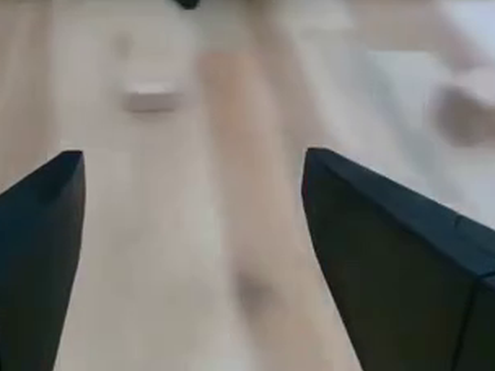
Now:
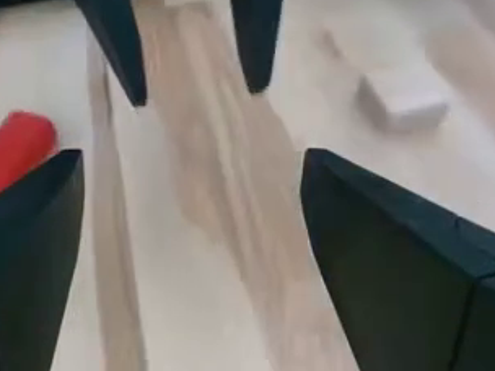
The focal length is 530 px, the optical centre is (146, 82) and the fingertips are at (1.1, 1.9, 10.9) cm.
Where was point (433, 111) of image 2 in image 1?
[167, 98]
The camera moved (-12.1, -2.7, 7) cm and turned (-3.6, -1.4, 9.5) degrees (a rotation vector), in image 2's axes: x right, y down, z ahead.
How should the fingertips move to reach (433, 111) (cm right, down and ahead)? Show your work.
Match in image 1: (167, 98)
Lens distortion: small
Corrected for the turn = (167, 98) rotated by (3.6, 1.4, -9.5) degrees = (180, 60)
Shift in x = 180 − 433 = -253 px
Pixels from centre = 180 − 146 = 34 px
Depth = (focal length × move right − pixels from centre × move ahead) ÷ shift = (530 × (-12.1) − 34 × 7) ÷ (-253) = (-6413 − 238) ÷ (-253) = -6651 ÷ (-253) = 26.3 cm
Right of the camera ≈ 14.4 cm
Down from the camera ≈ 1.5 cm
Offset = (right, down, depth) − fingertips = (14.4, 1.5, 26.3) − (1.1, 1.9, 10.9) = (13.3, -0.4, 15.4) cm
Between the fingers? no
